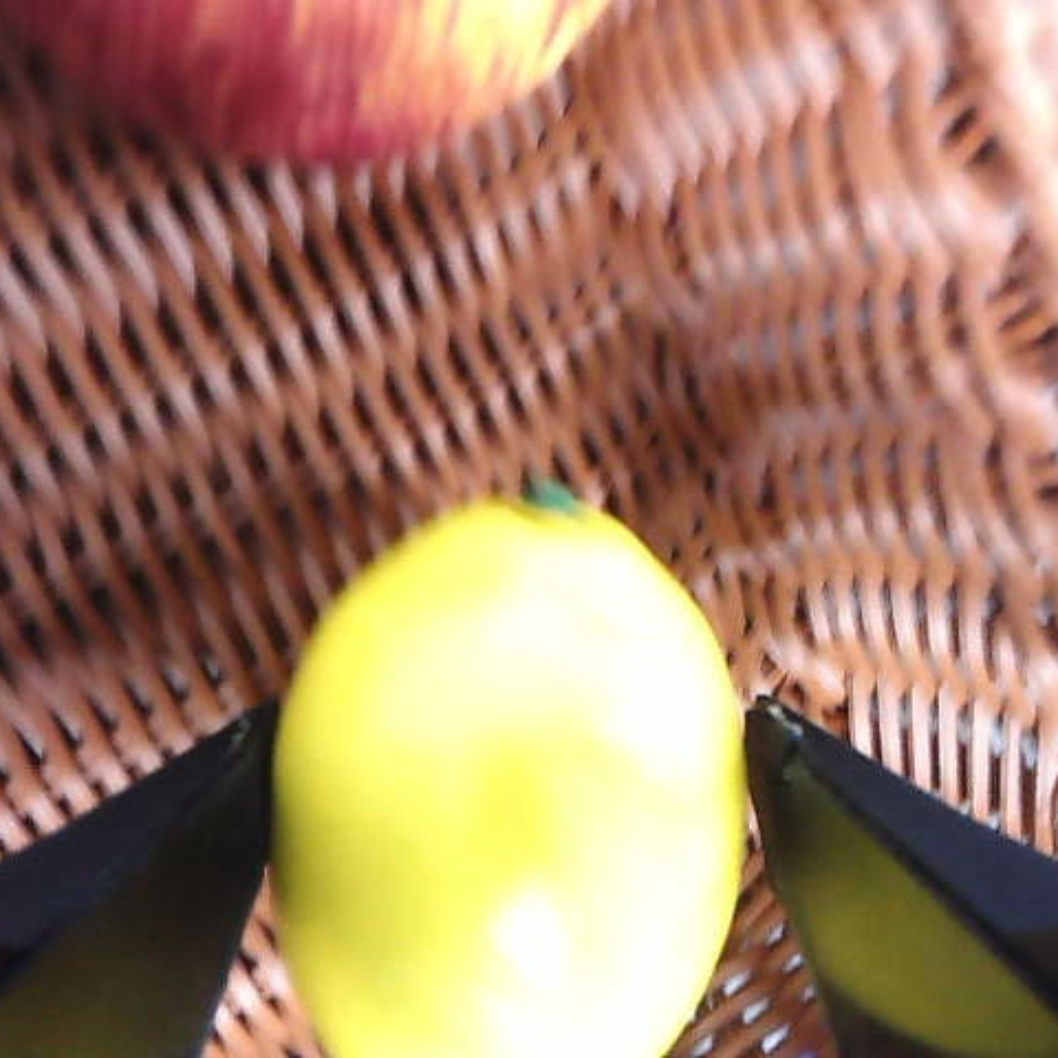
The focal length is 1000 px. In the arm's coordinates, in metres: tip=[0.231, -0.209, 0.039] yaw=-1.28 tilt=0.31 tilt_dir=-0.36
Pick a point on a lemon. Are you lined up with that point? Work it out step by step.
Lemon: at (512, 781)
Spot straight below the gripper: (516, 732)
Offset right in the picture ≈ -0.005 m
Offset up in the picture ≈ 0.003 m
Picture right, in the arm's axes = (cos(yaw), sin(yaw)) = (cos(-1.28), sin(-1.28)) = (0.287, -0.958)
Picture up, in the arm's axes = (-sin(yaw), cos(yaw)) = (0.958, 0.287)
Move = offset right × picture right + offset up × picture up = -0.005 × (0.287, -0.958) + 0.003 × (0.958, 0.287) = (0.001, 0.006) m
Goal = tip + move = (0.231, -0.209) + (0.001, 0.006) = (0.232, -0.203) m
Distance to move = √(0.001² + 0.006²) = 0.006 m
Lined up (within 0.02 m)? 0.006 < 0.02, so yes
